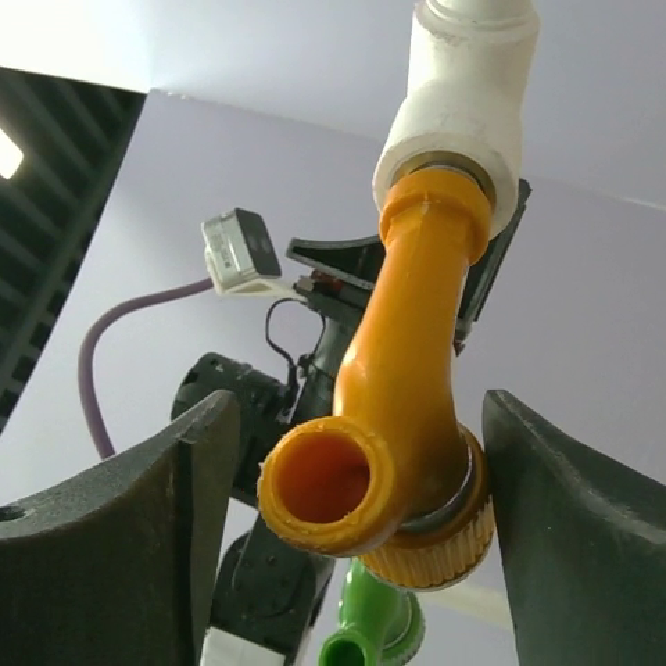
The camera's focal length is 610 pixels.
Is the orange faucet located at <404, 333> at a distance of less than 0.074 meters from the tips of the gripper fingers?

Yes

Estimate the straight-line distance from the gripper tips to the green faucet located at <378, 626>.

143 millimeters

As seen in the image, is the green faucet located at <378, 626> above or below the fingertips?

Below

